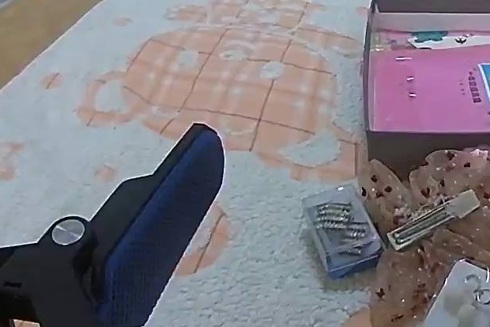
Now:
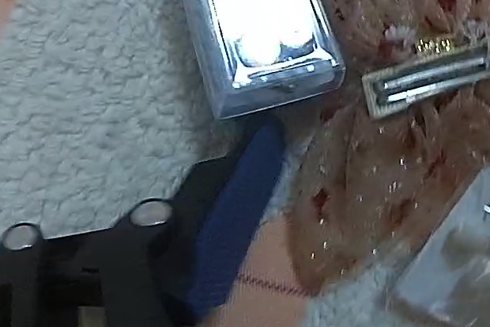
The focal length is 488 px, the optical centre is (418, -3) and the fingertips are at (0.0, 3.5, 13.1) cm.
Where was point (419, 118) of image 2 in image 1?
[420, 246]
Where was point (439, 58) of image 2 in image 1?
[422, 216]
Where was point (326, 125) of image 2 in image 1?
[380, 261]
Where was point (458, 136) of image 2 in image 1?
[443, 250]
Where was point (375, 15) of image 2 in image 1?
[390, 207]
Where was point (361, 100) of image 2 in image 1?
[389, 244]
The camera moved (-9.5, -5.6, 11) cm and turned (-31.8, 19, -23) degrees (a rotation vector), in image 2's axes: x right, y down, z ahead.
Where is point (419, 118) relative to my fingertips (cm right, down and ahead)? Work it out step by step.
Match in image 1: (420, 246)
Lens distortion: large, but it has little effect on this depth
Corrected for the turn = (420, 246) rotated by (31.8, -19, 23) degrees = (218, -83)
Disparity in x = 218 − 419 = -201 px
Pixels from centre = 218 − 418 = -200 px
Depth = (focal length × move right − pixels from centre × move ahead) ÷ disparity = (488 × (-9.5) − (-200) × 11) ÷ (-201) = (-4636 − (-2200)) ÷ (-201) = -2436 ÷ (-201) = 12.1 cm
Right of the camera = (x − centre x) × depth ÷ focal length = (419 − 418) × 12.1 ÷ 488 = 0.0 cm
Down from the camera = (y − centre y) × depth ÷ focal length = (118 − (-3)) × 12.1 ÷ 488 = 3.0 cm
From the fingertips = (right, down, depth) − fingertips = (0.0, 3.0, 12.1) − (0.0, 3.5, 13.1) = (0.0, -0.5, -1.0) cm
Between the fingers? yes
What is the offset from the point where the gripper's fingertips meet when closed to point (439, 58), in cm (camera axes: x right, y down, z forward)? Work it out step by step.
Match in image 1: (422, 216)
Lens distortion: large, but it has little effect on this depth
Corrected for the turn = (422, 216) rotated by (31.8, -19, 23) degrees = (228, -108)
Disparity in x = 228 − 439 = -211 px
Pixels from centre = 228 − 418 = -190 px
Depth = (focal length × move right − pixels from centre × move ahead) ÷ disparity = (488 × (-9.5) − (-190) × 11) ÷ (-211) = (-4636 − (-2090)) ÷ (-211) = -2546 ÷ (-211) = 12.1 cm
Right of the camera = (x − centre x) × depth ÷ focal length = (439 − 418) × 12.1 ÷ 488 = 0.5 cm
Down from the camera = (y − centre y) × depth ÷ focal length = (58 − (-3)) × 12.1 ÷ 488 = 1.5 cm
From the fingertips = (right, down, depth) − fingertips = (0.5, 1.5, 12.1) − (0.0, 3.5, 13.1) = (0.5, -2.0, -1.0) cm
Between the fingers? no
